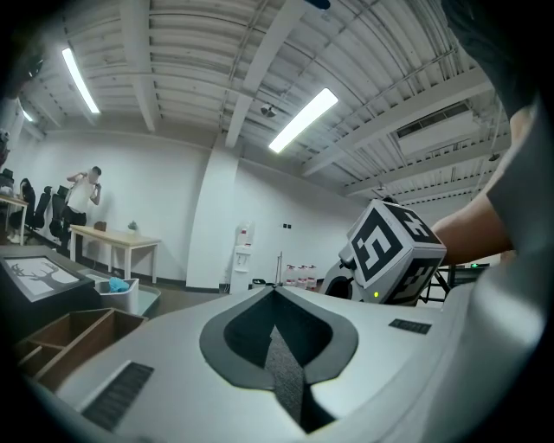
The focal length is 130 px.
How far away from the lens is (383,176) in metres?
3.043

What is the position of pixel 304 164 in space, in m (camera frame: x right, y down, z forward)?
(0.757, -1.442, 3.264)

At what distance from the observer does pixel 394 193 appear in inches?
159.68

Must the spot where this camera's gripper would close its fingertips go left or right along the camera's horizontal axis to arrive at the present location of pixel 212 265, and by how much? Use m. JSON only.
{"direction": "left", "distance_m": 1.084}

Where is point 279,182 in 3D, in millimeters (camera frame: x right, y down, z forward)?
(83, -875, 3002)

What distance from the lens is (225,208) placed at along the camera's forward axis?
220.7cm

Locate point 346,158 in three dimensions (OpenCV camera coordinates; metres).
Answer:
(1.755, -1.497, 2.827)

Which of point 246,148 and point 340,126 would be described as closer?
point 340,126

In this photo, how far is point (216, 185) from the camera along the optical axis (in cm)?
215.3

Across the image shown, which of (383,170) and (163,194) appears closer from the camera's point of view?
(163,194)

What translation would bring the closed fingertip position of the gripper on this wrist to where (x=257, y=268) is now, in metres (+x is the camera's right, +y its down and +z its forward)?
(-0.383, 0.975, 2.482)

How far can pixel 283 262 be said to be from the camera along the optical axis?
2.891m

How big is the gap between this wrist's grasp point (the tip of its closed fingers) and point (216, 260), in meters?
2.307

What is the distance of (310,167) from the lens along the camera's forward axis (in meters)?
3.049

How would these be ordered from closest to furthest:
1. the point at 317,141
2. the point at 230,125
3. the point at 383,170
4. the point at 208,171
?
1. the point at 230,125
2. the point at 208,171
3. the point at 317,141
4. the point at 383,170

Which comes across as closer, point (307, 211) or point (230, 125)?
point (230, 125)

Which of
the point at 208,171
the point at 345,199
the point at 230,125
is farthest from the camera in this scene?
the point at 345,199

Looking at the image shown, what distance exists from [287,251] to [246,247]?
1141 millimetres

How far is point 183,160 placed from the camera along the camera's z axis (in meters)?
2.054

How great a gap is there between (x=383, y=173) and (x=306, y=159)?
2344 millimetres

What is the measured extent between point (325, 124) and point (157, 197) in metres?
3.259

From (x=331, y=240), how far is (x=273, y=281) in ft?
6.878

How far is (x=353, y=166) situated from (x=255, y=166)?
2.572m

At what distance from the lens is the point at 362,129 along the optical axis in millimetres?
1770

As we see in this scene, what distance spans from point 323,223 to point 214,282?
120.11 inches

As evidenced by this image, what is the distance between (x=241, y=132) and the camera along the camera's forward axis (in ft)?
7.800

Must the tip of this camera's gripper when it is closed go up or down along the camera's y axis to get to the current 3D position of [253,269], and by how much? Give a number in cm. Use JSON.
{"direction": "down", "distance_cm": 97.7}
